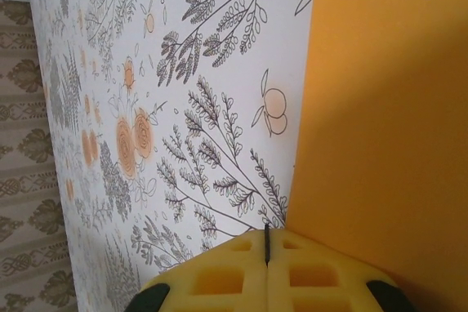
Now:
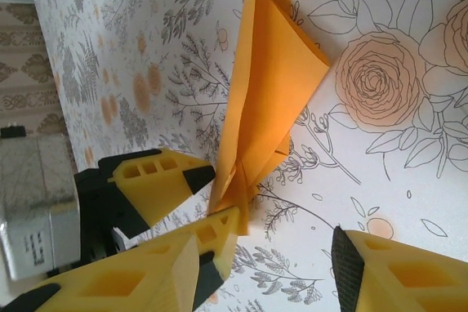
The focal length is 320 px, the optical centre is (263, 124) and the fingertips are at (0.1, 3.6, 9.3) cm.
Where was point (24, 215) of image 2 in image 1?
out of view
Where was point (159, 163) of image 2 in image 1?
out of view
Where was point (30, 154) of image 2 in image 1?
out of view
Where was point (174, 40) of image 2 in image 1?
[176, 84]
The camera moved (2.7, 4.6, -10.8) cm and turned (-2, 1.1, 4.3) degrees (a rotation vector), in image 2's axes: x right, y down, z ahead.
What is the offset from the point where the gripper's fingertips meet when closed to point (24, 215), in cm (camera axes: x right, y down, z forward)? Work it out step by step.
In image 1: out of view, so can't triangulate
Depth ≈ 10.8 cm
Right of the camera = (x - centre x) * depth / focal length = (24 - 263) * 10.8 / 320 = -8.1 cm
Down from the camera = (y - centre y) * depth / focal length = (215 - 124) * 10.8 / 320 = 3.1 cm
Offset = (right, down, depth) - fingertips = (-8.1, 3.1, 10.8) - (0.1, 3.6, 9.3) = (-8.2, -0.5, 1.5) cm
Between the fingers? no
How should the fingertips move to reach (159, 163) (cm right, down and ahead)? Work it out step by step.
In image 1: out of view, so can't triangulate
Depth ≈ 20.3 cm
Right of the camera = (x - centre x) * depth / focal length = (159 - 263) * 20.3 / 320 = -6.6 cm
Down from the camera = (y - centre y) * depth / focal length = (163 - 124) * 20.3 / 320 = 2.5 cm
Offset = (right, down, depth) - fingertips = (-6.6, 2.5, 20.3) - (0.1, 3.6, 9.3) = (-6.7, -1.1, 11.0) cm
Between the fingers? no
